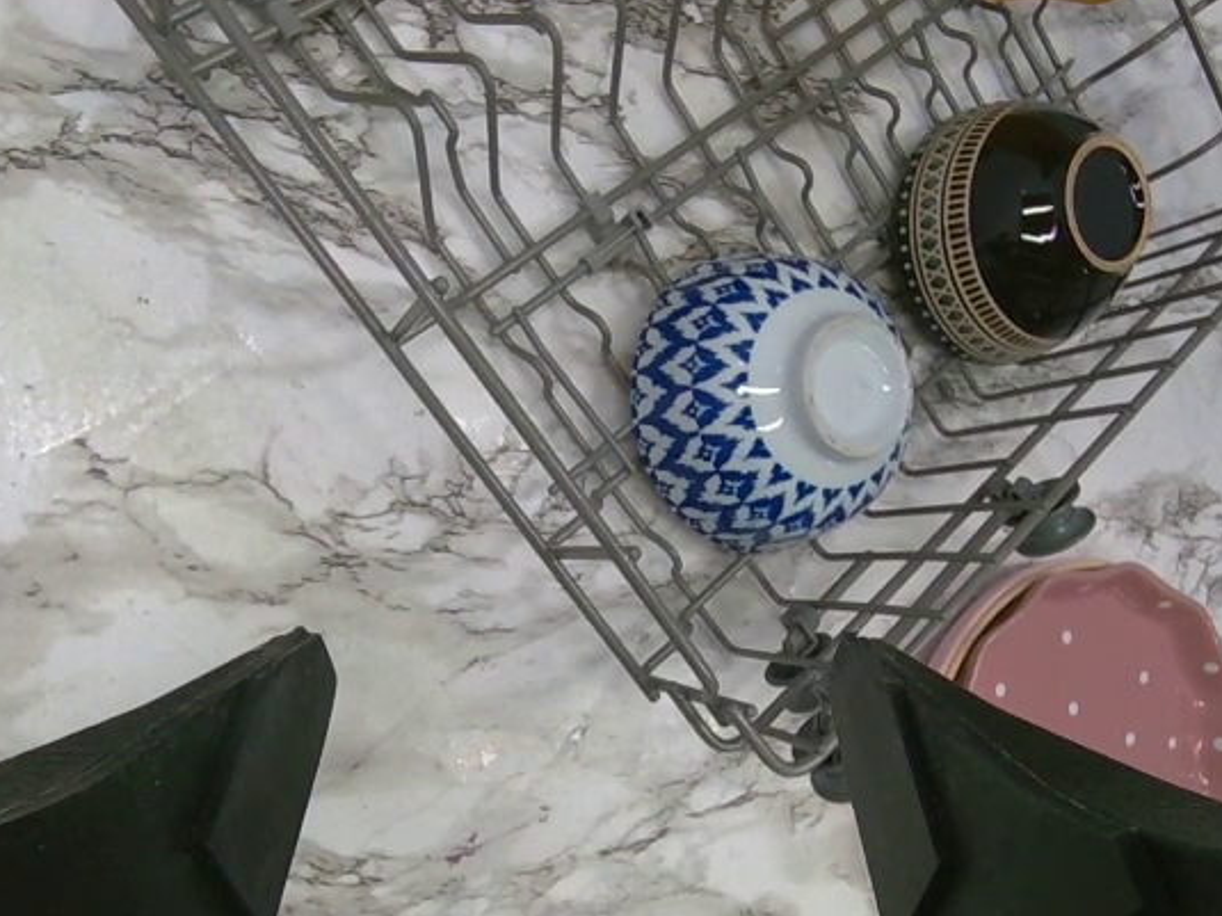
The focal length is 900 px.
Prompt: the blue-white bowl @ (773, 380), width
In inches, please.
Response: 3.9

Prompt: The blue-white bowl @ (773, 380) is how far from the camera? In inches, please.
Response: 11.8

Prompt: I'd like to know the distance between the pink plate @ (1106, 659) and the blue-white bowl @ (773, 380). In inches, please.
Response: 9.6

